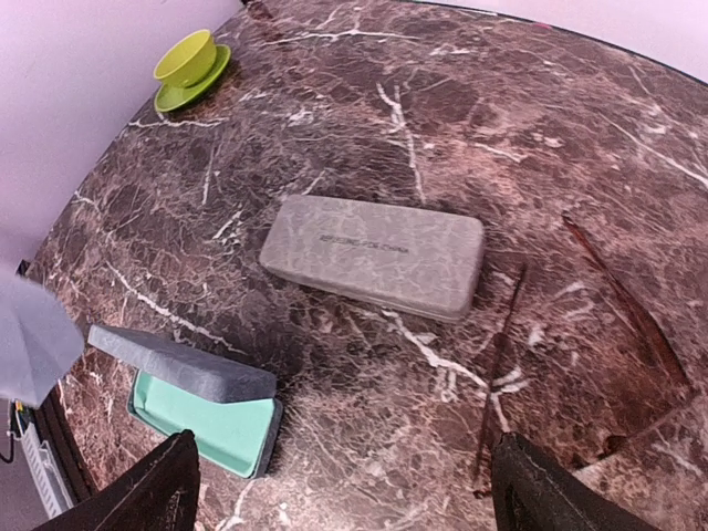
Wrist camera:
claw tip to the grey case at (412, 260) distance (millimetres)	164
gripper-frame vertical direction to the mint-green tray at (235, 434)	down
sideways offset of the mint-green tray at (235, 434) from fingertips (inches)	left 3.4
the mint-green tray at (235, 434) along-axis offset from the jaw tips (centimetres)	12.5
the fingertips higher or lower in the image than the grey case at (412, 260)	lower
